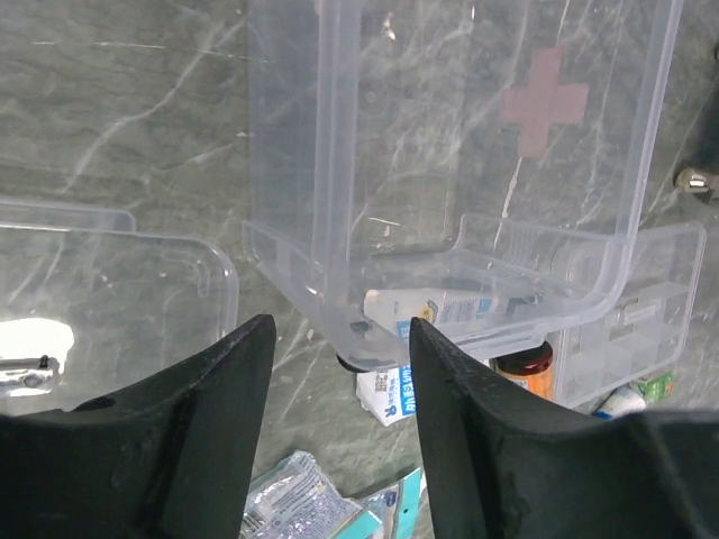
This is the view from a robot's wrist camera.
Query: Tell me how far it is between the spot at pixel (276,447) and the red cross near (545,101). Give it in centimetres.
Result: 31.4 centimetres
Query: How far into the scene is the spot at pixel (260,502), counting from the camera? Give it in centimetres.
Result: 27.4 centimetres
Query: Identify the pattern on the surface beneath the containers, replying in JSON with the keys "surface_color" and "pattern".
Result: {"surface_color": "grey", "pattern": "marble-like with pale veins"}
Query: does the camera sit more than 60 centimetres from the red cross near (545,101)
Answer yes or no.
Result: No
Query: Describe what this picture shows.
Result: A black two-fingered gripper is held over clear plastic containers on a grey, veined surface, with a bottle, some packets and other small items around and beneath them.
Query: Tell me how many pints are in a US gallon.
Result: There are eight pints in a US gallon.
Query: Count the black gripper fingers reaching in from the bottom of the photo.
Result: There are two black gripper fingers.
